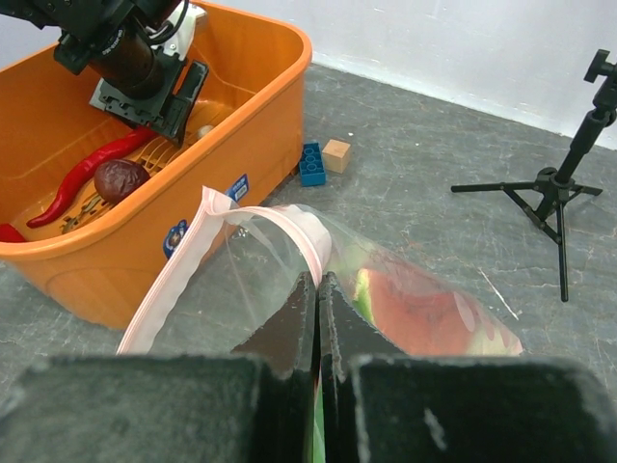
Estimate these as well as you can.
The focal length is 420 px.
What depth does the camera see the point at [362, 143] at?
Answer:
59.6 cm
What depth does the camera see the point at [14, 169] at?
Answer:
48.0 cm
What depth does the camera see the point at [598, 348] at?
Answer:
38.8 cm
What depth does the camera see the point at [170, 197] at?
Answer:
35.6 cm
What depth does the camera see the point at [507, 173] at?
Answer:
54.5 cm
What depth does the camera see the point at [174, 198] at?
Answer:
36.2 cm
